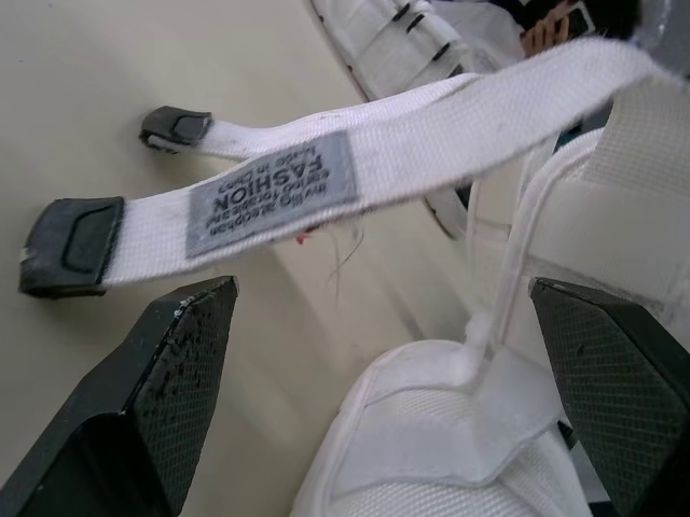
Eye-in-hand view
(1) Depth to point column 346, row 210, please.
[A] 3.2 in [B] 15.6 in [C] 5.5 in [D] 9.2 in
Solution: [A]
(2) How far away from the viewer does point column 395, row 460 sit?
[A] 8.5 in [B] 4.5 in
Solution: [B]
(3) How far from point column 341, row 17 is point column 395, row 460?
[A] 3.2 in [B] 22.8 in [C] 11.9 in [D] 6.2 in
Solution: [C]
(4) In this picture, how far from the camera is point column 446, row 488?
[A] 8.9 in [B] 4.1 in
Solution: [B]
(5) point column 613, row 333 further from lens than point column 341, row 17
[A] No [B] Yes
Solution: [A]
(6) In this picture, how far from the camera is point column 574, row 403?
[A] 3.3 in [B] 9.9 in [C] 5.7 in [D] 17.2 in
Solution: [A]
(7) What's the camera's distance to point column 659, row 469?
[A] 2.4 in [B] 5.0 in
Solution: [A]
